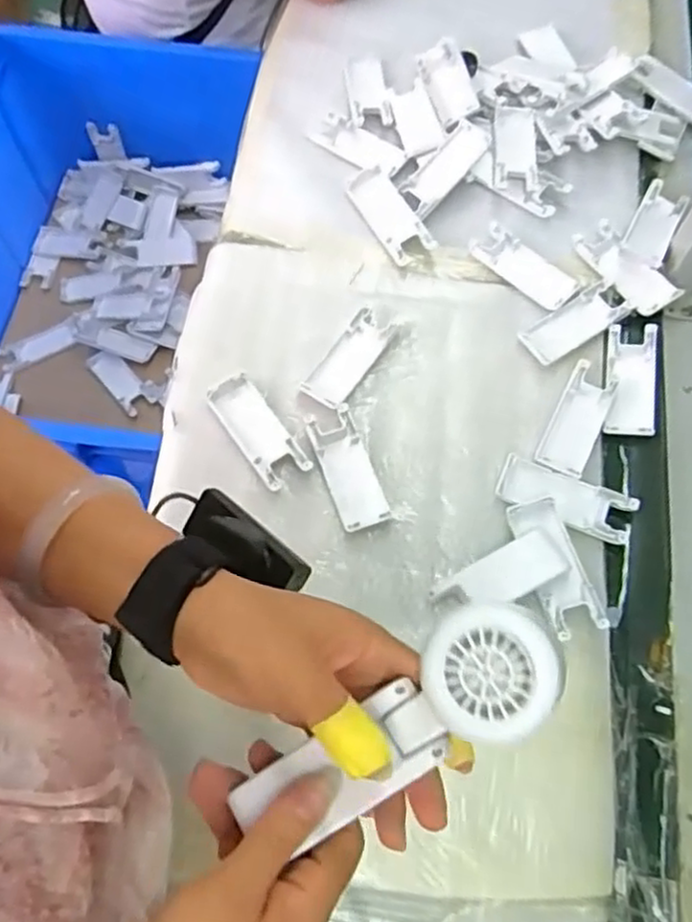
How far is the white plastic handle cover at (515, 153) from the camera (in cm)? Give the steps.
Endpoints: (526, 108), (528, 189)
Physical size ≈ 7.9 cm
Size in the image = √((528 - 526)² + (189 - 108)²) = 81 px
Focal length ≈ 700 px
Distance from the camera = focal length · physical size / size in the image = 700 · 7.9 / 81 = 68.3 cm
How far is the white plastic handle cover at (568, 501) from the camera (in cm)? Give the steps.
Endpoints: (505, 462), (637, 510)
Physical size ≈ 11.1 cm
Size in the image = √((637 - 505)² + (510 - 462)²) = 140 px
Distance from the camera = focal length · physical size / size in the image = 700 · 11.1 / 140 = 55.5 cm
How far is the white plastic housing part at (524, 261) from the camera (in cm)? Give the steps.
Endpoints: (473, 241), (562, 305)
Physical size ≈ 10.0 cm
Size in the image = √((562 - 473)² + (305 - 241)²) = 110 px
Distance from the camera = focal length · physical size / size in the image = 700 · 10.0 / 110 = 63.6 cm
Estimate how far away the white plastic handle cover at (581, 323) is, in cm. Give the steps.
Endpoints: (537, 362), (624, 303)
Physical size ≈ 9.2 cm
Size in the image = √((624 - 537)² + (362 - 303)²) = 105 px
Distance from the camera = focal length · physical size / size in the image = 700 · 9.2 / 105 = 61.3 cm
